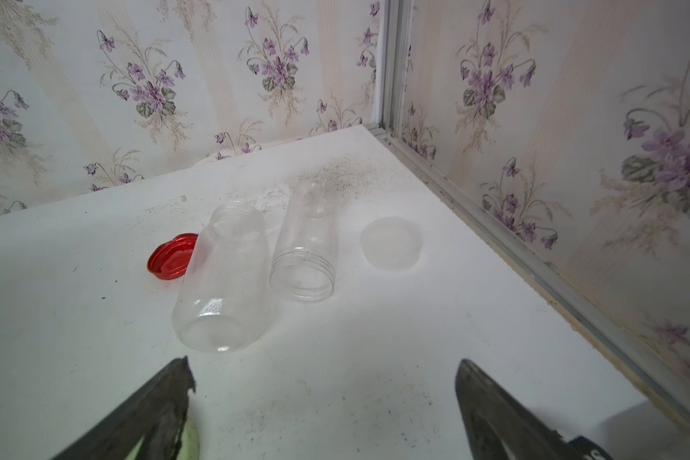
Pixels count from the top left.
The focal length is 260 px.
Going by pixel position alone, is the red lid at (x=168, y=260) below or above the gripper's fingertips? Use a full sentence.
The red lid at (x=168, y=260) appears above the gripper's fingertips in the camera image.
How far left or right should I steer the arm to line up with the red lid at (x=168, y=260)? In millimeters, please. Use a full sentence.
The arm's lateral step to align the jaws with the red lid at (x=168, y=260) is 188 mm left.
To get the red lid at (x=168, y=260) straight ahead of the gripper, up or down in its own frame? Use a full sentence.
For pointing at the red lid at (x=168, y=260), the required vertical shift in gripper coordinates is down.
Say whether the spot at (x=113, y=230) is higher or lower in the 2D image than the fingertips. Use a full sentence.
In the 2D image, the spot at (x=113, y=230) appears higher than the fingertips.
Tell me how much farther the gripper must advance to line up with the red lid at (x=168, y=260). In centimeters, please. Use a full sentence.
Only counting the approach direction, the red lid at (x=168, y=260) is forward of the fingertip plane by 20.4 cm.
